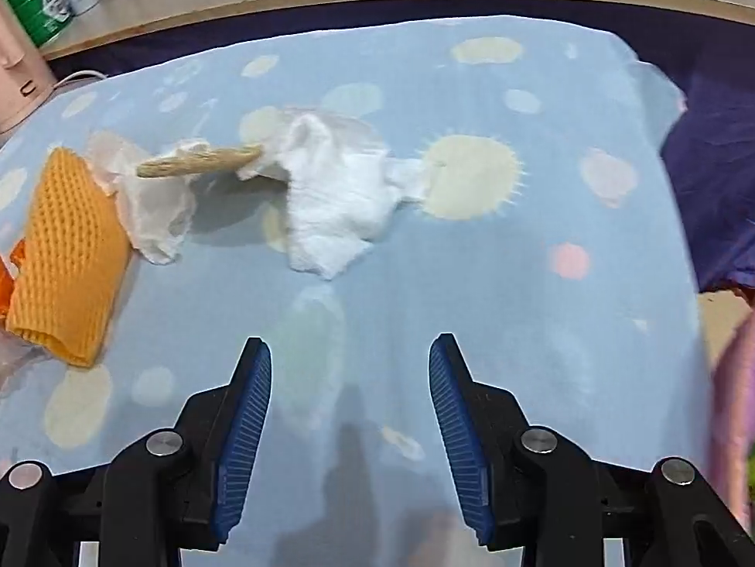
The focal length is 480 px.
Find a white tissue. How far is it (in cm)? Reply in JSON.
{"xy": [344, 179], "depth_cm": 23.6}
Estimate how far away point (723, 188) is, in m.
0.49
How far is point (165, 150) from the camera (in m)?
0.36
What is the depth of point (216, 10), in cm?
50.3
